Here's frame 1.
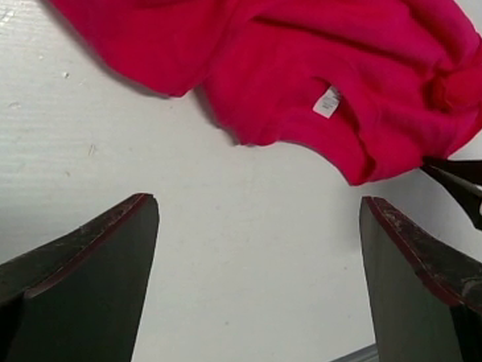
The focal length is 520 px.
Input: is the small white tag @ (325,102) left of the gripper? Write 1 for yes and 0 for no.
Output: 0
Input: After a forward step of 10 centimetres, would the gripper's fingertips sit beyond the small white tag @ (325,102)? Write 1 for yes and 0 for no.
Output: 0
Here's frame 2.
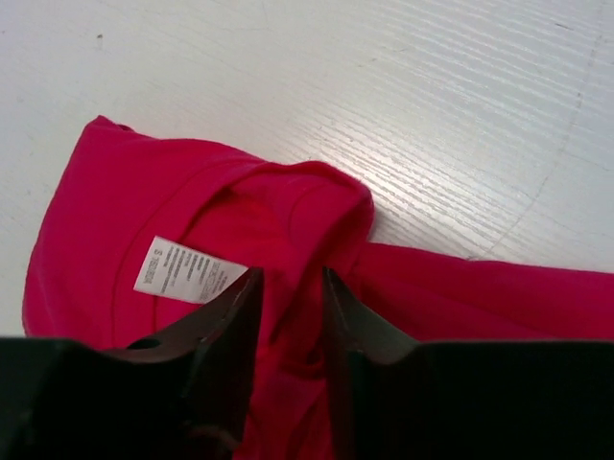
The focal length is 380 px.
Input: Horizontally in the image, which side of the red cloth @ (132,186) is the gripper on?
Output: right
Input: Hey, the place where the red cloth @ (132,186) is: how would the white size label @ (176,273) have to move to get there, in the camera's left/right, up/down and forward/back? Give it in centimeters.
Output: 3.1 to the left; 4.1 up; 2.5 forward
